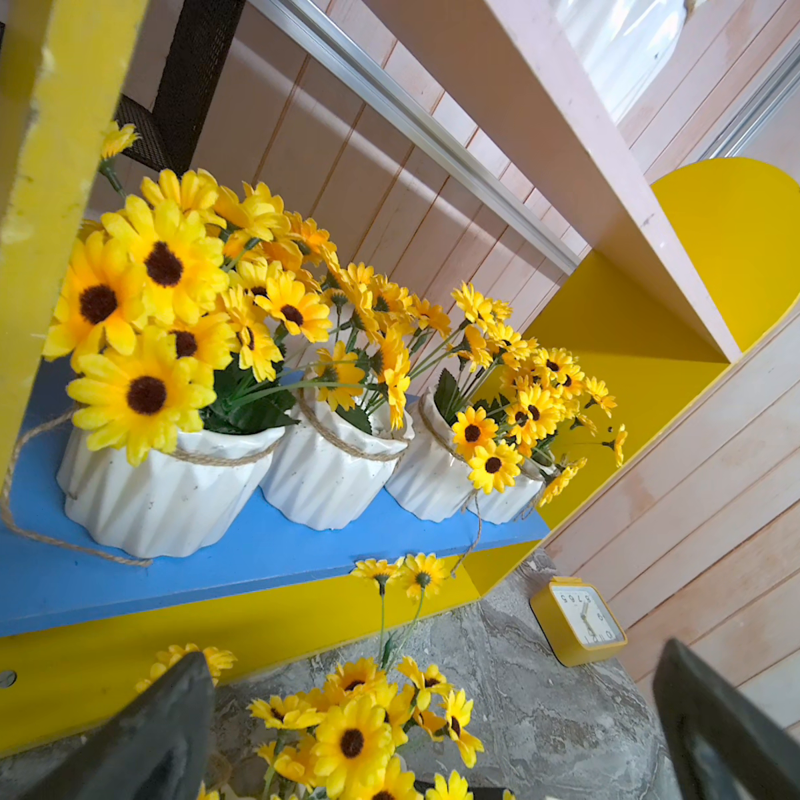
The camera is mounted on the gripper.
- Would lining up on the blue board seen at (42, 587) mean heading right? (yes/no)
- No
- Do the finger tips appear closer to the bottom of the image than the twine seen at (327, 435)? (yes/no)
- Yes
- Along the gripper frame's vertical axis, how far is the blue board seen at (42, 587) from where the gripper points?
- Down: 0.060 m
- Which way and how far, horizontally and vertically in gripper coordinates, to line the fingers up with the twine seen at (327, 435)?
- Left: 0.064 m, then down: 0.046 m
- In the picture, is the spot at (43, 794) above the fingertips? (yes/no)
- No
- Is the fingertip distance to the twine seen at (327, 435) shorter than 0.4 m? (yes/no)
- Yes
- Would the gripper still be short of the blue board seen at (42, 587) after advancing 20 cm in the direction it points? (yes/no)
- No
